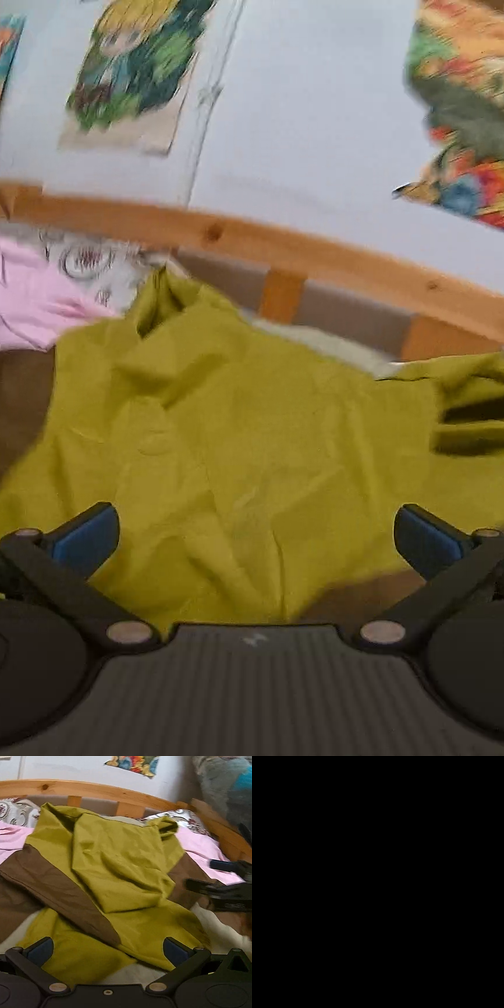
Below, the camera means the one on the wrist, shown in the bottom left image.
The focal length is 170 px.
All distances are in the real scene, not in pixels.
the spot at pixel (33, 761) → the spot at pixel (236, 811) length:
683mm
camera-to-wooden bed rail at pixel (51, 786) distance:
437mm
measured depth of the spot at pixel (54, 785):
439mm
the spot at pixel (236, 811) distance from lens:
450mm
camera-to-spot at pixel (96, 927) distance:
210mm
